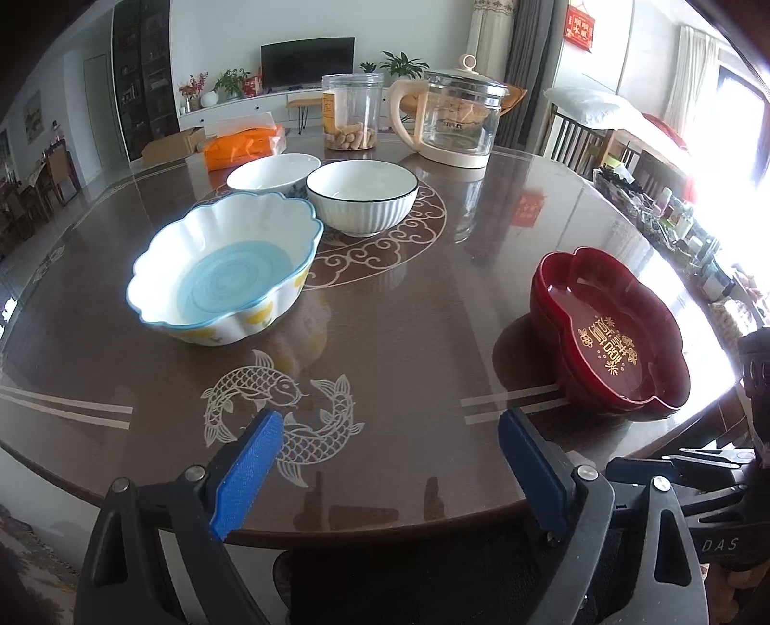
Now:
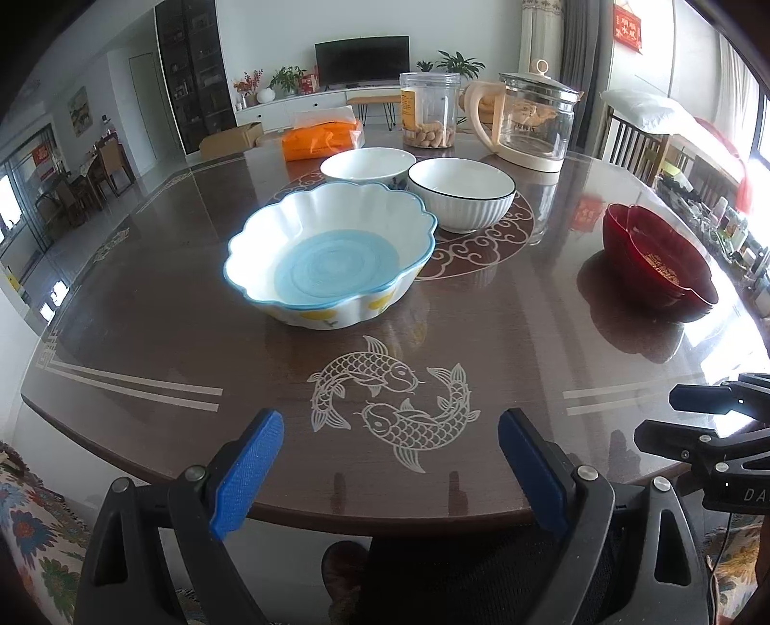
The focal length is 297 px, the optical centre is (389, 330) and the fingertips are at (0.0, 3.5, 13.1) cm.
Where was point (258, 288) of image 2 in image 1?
[160, 307]
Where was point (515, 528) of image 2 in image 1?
[407, 543]
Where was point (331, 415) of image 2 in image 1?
[221, 430]
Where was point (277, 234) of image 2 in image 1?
[182, 251]
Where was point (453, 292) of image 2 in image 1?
[347, 299]
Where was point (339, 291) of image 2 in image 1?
[232, 305]
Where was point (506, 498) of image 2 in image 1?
[391, 514]
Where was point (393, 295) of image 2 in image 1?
[274, 308]
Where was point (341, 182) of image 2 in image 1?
[242, 193]
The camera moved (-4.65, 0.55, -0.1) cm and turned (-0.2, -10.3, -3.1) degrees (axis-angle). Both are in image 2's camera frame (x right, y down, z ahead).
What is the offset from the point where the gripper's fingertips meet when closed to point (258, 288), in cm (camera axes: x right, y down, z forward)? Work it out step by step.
In image 1: (160, 307)
Lens distortion: too large to triangulate
Estimated depth ≈ 23.2 cm
Right of the camera ≈ -11.1 cm
Down from the camera ≈ -3.6 cm
Offset = (right, down, depth) - fingertips = (-11.1, -3.6, 23.2) - (0.0, 3.5, 13.1) = (-11.1, -7.1, 10.1) cm
If I closed now, would that point be between the fingertips? no
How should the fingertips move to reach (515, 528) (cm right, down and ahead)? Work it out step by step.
In image 1: (407, 543)
Lens distortion: too large to triangulate
Estimated depth ≈ 15.1 cm
Right of the camera ≈ 8.3 cm
Down from the camera ≈ 13.0 cm
Offset = (right, down, depth) - fingertips = (8.3, 13.0, 15.1) - (0.0, 3.5, 13.1) = (8.3, 9.5, 2.0) cm
If I closed now, would that point be between the fingertips? no
